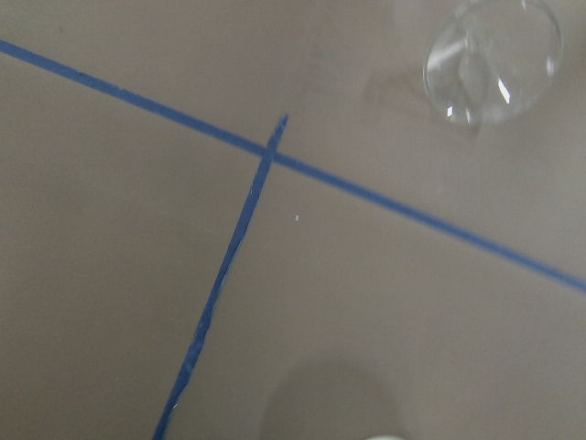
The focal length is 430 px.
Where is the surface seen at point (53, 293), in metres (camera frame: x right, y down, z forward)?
(-0.174, 0.052, 0.308)

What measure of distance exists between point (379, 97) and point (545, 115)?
0.18 m

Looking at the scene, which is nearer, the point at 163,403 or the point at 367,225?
the point at 163,403

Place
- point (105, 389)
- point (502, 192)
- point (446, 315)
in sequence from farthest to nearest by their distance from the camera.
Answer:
point (502, 192) > point (446, 315) > point (105, 389)

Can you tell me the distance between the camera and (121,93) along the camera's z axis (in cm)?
34.7

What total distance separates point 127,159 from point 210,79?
0.325 ft

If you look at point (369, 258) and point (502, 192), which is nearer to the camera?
point (369, 258)

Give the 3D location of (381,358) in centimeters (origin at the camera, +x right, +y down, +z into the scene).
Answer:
(7.3, 11.3, 35.3)

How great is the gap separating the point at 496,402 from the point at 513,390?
0.067 feet

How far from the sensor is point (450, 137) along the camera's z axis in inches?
16.16

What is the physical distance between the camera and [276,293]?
1.129 feet

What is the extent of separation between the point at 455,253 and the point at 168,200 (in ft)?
0.84

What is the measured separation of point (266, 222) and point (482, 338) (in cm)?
21.6

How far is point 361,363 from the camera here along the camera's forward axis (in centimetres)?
34.8

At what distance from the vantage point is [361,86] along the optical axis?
1.319ft

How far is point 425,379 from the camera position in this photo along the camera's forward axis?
35.7 cm

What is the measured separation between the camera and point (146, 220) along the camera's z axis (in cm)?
33.3

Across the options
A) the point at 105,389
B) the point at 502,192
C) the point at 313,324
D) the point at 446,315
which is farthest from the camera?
the point at 502,192

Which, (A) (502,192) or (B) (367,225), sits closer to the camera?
(B) (367,225)

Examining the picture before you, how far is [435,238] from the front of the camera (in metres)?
0.39

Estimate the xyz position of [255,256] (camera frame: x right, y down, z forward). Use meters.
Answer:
(-0.031, 0.027, 0.346)

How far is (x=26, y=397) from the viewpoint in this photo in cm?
29.1

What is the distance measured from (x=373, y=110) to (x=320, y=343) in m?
0.22
